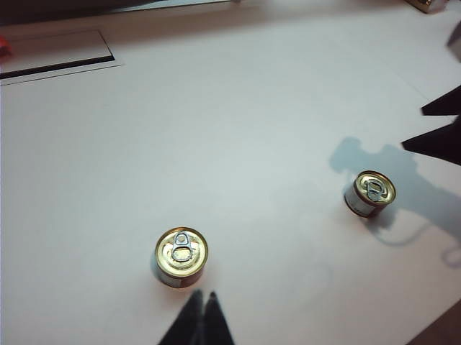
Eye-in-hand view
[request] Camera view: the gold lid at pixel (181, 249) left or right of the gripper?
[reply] For alignment with the gold lid at pixel (181, 249), the direction of travel is left.
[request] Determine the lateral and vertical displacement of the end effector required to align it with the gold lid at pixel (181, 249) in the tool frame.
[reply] The in-plane displacement from the gripper axis to the gold lid at pixel (181, 249) amounts to 4.7 cm left and 14.6 cm down.
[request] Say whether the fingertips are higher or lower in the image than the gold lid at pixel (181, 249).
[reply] In the image, the fingertips appear lower than the gold lid at pixel (181, 249).
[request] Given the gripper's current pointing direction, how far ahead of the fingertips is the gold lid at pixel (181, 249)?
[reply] The gripper's remaining advance to be level with the gold lid at pixel (181, 249) is 18.4 cm.
